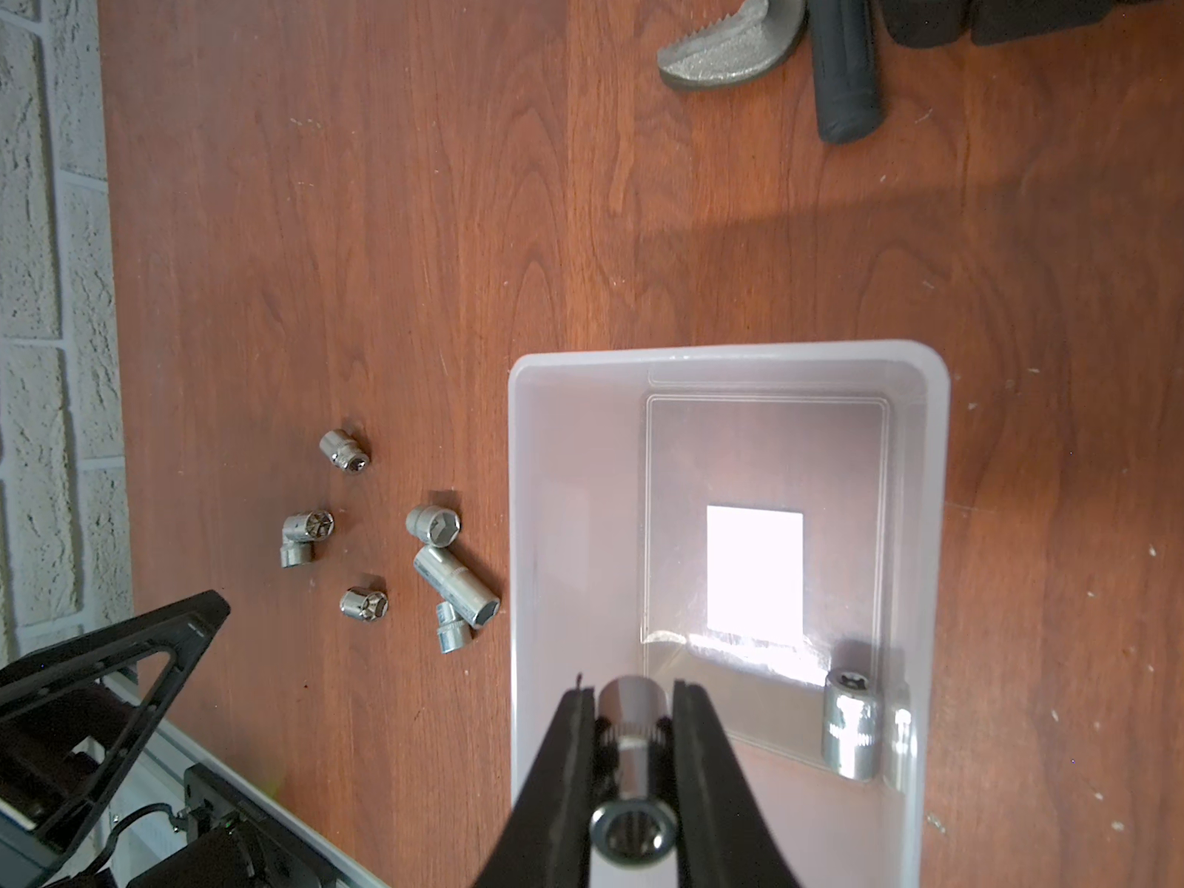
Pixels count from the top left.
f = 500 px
1. Please compare the carried socket and the white square and say which is nearer to the camera. Tell me briefly.
The carried socket is the nearer one.
2. Determine whether the white square is narrower than 0.8 in. Reply YES or NO.
NO
3. Measure the straight-line distance from the white square near (754, 568) to the carried socket near (632, 768). Tell me briefly.
Best guess: 5 in.
